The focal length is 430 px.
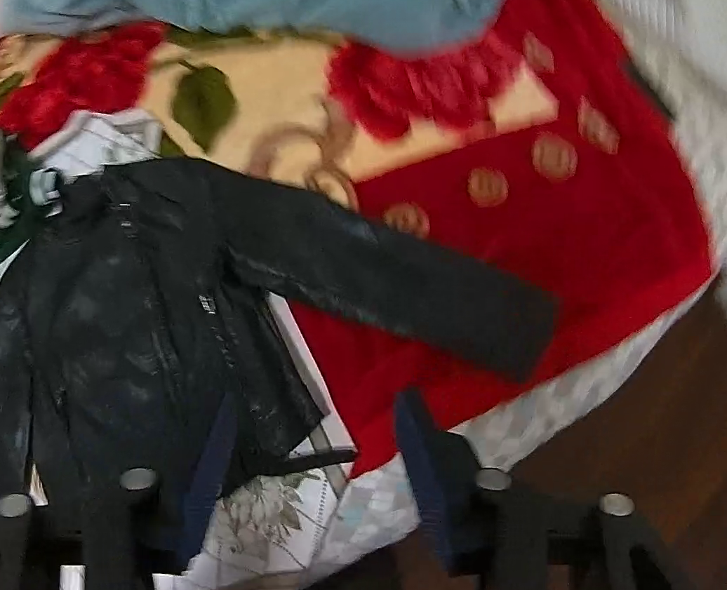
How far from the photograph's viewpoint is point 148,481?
0.071 m

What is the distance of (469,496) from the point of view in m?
0.076

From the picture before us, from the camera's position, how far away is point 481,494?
7.4 centimetres

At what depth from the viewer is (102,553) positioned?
52 mm

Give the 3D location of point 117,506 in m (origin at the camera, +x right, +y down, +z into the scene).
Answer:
(-0.043, 0.039, 0.063)

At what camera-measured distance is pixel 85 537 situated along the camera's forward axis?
2.13 inches

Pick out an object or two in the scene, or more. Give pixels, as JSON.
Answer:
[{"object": "red floral blanket", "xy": [563, 230]}]

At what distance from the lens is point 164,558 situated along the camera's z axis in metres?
0.061

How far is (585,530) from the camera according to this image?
0.066m

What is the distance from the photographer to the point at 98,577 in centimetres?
4.7
